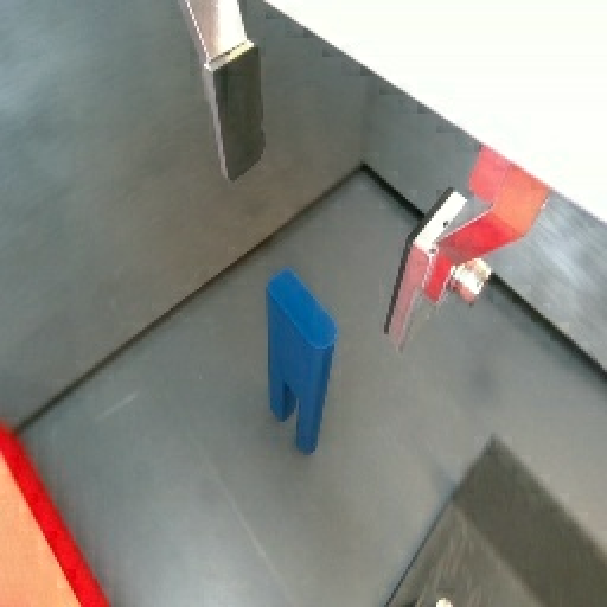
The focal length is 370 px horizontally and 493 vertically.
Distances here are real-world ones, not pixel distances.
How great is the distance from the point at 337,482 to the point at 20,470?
0.599 ft

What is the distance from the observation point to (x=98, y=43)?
0.813ft

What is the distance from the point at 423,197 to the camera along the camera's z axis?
1.136 feet

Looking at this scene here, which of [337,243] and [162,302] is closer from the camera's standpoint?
[162,302]

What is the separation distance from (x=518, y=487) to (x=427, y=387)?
3.01 inches

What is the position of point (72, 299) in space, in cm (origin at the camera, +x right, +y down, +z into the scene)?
(-15.1, -0.2, 24.8)

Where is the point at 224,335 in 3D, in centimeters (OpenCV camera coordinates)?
(-5.5, 1.8, 28.4)

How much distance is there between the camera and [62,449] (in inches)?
9.33

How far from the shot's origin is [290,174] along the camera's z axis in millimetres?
332

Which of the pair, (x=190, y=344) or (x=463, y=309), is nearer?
(x=190, y=344)

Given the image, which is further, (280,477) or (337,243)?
(337,243)

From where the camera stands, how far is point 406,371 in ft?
0.912

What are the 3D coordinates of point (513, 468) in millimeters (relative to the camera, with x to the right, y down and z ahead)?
(125, 71, 211)

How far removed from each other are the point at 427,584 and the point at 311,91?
30.2 cm

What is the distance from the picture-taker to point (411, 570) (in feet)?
0.688

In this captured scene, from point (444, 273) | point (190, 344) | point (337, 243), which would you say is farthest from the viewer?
point (337, 243)

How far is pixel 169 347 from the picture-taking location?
276mm

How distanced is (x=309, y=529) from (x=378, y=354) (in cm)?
11.0

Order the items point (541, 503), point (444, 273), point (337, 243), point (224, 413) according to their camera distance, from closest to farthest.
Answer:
1. point (444, 273)
2. point (541, 503)
3. point (224, 413)
4. point (337, 243)

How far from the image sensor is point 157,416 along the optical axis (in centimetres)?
25.1

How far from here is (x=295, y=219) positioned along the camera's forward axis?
0.346m

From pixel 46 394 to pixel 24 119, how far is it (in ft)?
0.435

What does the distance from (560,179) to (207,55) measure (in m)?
0.104
